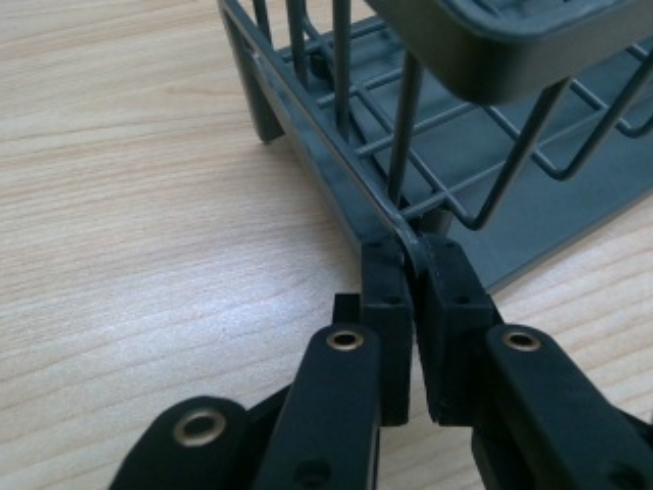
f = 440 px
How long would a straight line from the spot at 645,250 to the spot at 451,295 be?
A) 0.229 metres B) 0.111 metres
B
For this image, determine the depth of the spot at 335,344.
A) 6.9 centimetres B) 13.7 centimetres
A
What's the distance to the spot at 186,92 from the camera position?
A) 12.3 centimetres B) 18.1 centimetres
B
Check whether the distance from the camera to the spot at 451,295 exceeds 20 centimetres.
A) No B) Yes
A
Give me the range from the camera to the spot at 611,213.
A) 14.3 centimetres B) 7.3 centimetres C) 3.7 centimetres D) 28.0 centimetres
A
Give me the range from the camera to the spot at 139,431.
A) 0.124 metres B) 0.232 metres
A
